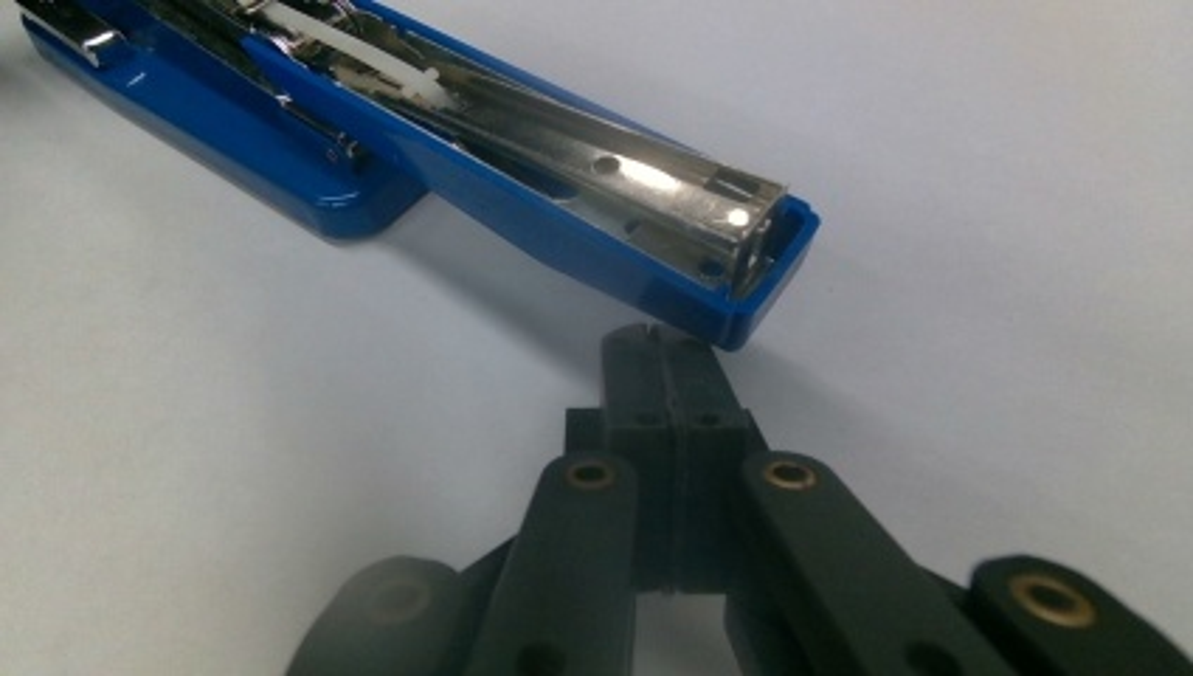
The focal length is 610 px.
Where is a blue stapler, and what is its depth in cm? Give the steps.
Location: (350, 114)
Opposite edges: (363, 235), (451, 39)
Size in pixels = √((451 - 363)² + (235 - 39)²) = 215 px
Actual size ≈ 4.4 cm
Depth = focal length × actual size / size in pixels = 610 × 4.4 / 215 = 12.5 cm
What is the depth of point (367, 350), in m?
0.12
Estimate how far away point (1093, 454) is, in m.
0.11
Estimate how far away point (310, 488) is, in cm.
10.7
